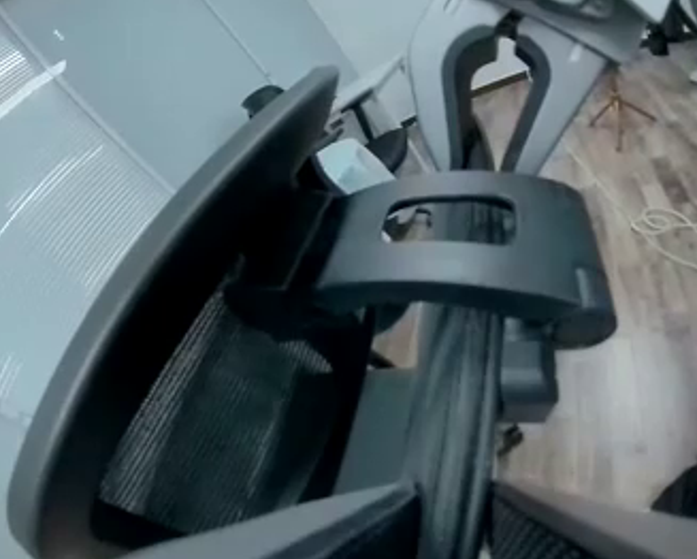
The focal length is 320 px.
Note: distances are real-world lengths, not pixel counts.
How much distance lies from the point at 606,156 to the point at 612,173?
0.626ft

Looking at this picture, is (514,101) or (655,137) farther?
(514,101)

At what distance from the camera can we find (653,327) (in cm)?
80.6

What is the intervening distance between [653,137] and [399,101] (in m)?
2.443

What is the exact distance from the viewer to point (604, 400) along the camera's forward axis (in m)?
0.795

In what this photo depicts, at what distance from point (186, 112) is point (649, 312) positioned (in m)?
2.505

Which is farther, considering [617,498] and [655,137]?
[655,137]

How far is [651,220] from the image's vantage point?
1.046 metres

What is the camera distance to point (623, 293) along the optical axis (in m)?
0.962

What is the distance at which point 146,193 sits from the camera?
1590 millimetres

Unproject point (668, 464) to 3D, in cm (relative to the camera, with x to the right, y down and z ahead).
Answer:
(91.4, 52.6, 53.9)

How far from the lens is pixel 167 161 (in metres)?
1.701

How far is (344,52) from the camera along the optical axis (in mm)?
3058

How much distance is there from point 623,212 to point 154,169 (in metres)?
2.345

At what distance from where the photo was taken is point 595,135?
5.361ft

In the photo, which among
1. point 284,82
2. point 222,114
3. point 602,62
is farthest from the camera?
point 284,82

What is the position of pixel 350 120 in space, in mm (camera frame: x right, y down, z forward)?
(-20, -1189, 2377)

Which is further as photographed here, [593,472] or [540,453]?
[540,453]

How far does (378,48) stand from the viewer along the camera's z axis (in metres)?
2.926

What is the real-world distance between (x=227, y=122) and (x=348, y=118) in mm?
855

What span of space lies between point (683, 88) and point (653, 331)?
6.938 feet

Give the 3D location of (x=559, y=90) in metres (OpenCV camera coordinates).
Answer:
(0.102, -0.104, 0.135)

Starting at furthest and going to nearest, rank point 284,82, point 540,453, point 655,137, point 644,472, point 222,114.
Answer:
point 284,82 > point 222,114 > point 655,137 > point 540,453 > point 644,472
